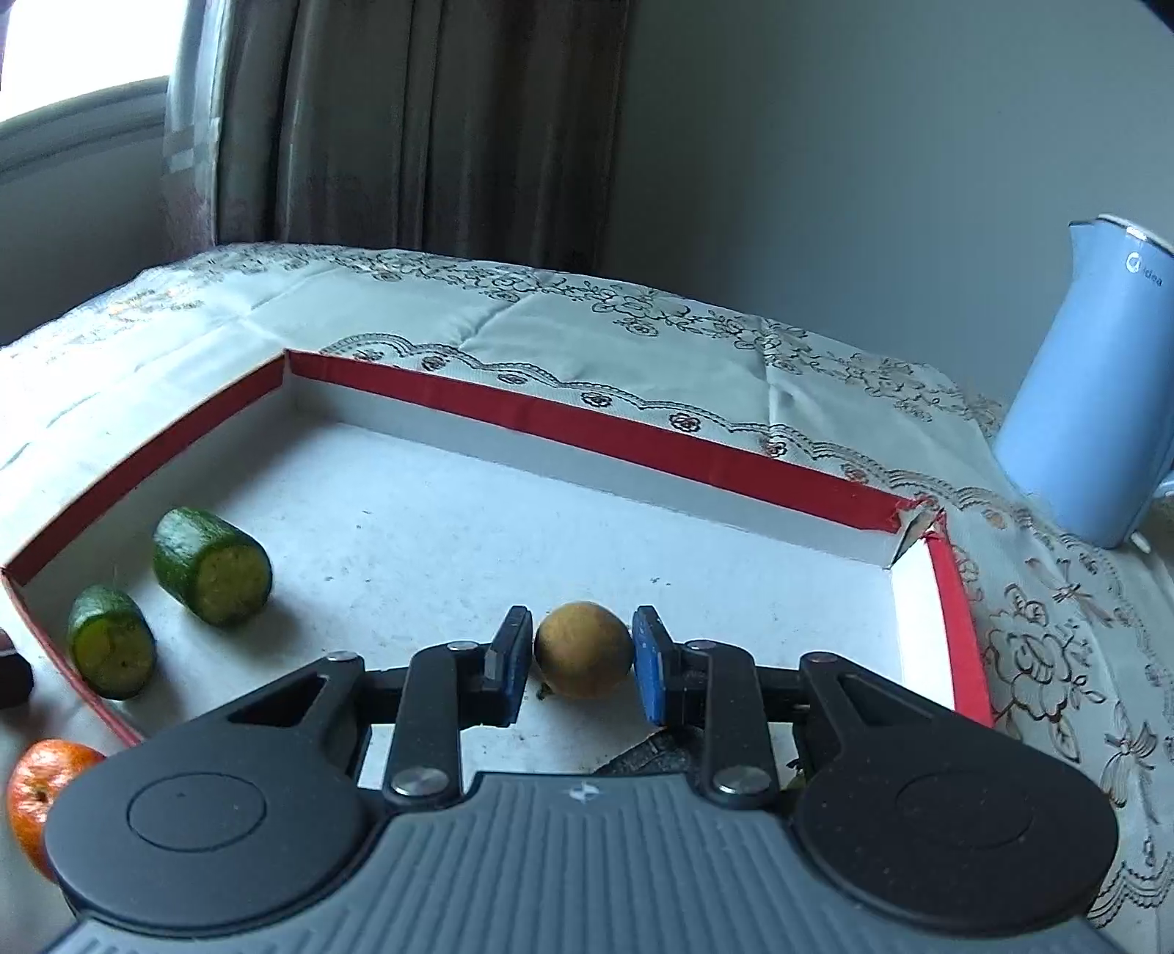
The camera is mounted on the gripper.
i wonder if the yellow-green fruit at pixel (585, 650) is wider than 0.01 metres
Write 1 for yes and 0 for no. Answer: 1
Now determine: the blue kettle or the yellow-green fruit at pixel (585, 650), which is farther from the camera? Answer: the blue kettle
How far do you reckon the blue kettle at pixel (1054, 445) is from the yellow-green fruit at pixel (585, 650)? Answer: 0.387 metres
